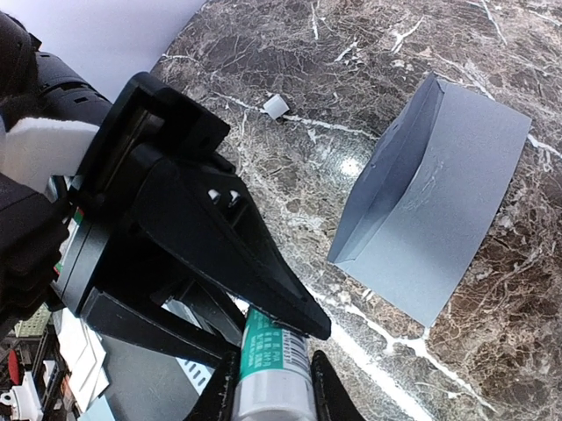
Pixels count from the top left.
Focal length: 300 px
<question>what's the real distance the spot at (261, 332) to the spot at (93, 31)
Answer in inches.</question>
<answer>26.5</answer>
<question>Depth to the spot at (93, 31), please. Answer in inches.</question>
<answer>18.6</answer>
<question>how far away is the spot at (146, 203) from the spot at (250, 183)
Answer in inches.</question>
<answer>10.9</answer>
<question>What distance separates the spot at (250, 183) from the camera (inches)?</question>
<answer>14.0</answer>
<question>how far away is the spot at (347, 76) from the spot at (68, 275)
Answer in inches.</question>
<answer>13.1</answer>
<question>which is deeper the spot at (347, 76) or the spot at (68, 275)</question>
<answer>spot at (347, 76)</answer>
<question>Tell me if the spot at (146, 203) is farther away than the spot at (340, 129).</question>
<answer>no</answer>
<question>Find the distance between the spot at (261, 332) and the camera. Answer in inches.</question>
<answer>3.7</answer>
